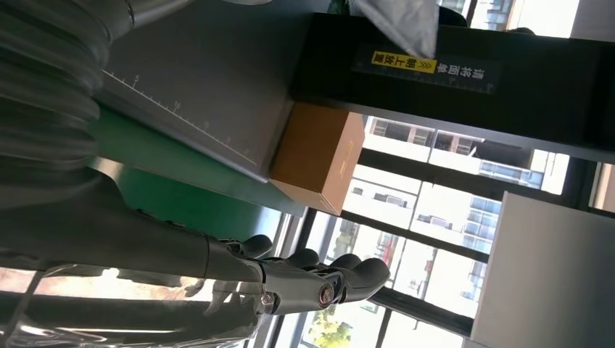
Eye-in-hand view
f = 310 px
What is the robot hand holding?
Nothing
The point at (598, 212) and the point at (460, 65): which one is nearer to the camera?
point at (460, 65)
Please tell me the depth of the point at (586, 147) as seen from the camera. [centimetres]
36.4
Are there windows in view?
Yes, there are large windows in the background.
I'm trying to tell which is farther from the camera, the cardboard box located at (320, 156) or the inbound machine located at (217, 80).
cardboard box
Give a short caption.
Black robot hand near a brown box
